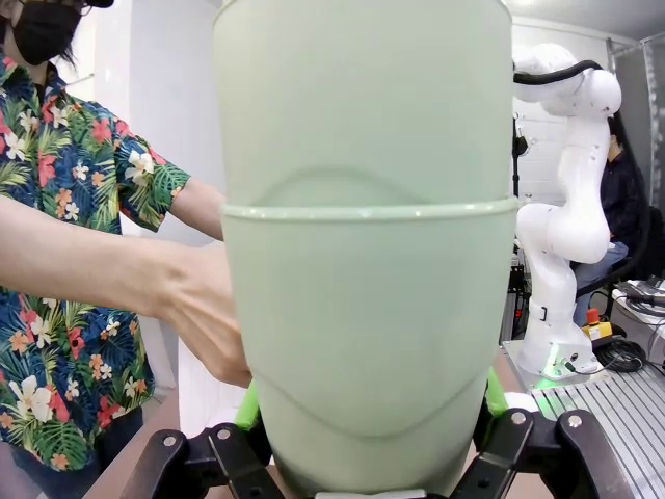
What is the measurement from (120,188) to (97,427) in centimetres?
43.2

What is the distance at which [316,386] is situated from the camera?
78 mm

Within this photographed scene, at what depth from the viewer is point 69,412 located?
462 mm

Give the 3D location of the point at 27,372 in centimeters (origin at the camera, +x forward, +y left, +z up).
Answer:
(40.1, 45.1, -16.7)

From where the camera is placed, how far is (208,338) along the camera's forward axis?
10.69 inches

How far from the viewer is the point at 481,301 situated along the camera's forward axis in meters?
0.076

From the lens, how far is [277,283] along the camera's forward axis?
7.3 cm

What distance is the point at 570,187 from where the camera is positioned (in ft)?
2.235

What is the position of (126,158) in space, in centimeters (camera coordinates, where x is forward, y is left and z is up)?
(58.6, 37.2, 17.8)

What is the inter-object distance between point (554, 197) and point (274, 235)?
153.02 inches

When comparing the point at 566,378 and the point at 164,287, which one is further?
the point at 566,378

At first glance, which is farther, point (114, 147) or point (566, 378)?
point (566, 378)

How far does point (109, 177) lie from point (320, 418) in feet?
2.075

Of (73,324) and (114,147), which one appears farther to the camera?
(114,147)

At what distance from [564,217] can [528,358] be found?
0.365m

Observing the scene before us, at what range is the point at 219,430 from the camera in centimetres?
9.7

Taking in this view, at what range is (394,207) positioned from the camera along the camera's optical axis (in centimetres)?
6.4

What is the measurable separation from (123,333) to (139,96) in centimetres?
172.8

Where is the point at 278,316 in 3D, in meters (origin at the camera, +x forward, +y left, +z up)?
(0.076, 0.011, -0.012)

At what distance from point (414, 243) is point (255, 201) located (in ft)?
0.102

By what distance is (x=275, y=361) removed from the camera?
3.20 inches

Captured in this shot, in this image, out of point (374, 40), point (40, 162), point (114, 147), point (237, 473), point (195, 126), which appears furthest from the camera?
point (195, 126)

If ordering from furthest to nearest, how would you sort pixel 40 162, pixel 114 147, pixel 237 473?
pixel 114 147
pixel 40 162
pixel 237 473
